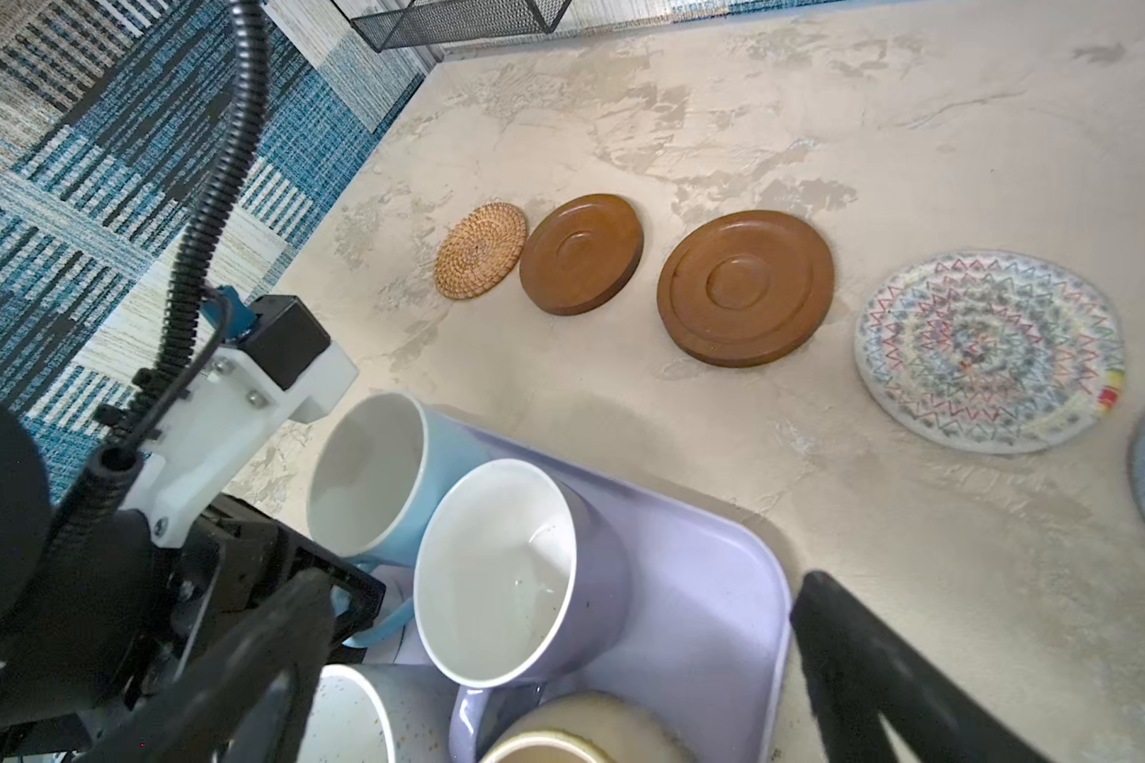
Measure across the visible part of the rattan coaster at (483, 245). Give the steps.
True span ≈ 10.7 cm
Edge pixels: (439, 291), (520, 211)
Span in pixels = sqrt((520 - 439)^2 + (291 - 211)^2) = 114 px
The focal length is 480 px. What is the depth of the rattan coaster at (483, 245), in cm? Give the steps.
Distance = focal length * true span / span in pixels = 480 * 10.7 / 114 = 45.1 cm
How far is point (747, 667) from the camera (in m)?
0.225
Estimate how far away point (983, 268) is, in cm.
25.5
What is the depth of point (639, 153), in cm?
43.3
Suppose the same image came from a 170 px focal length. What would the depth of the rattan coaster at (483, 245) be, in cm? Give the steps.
Distance = focal length * true span / span in pixels = 170 * 10.7 / 114 = 16.0 cm
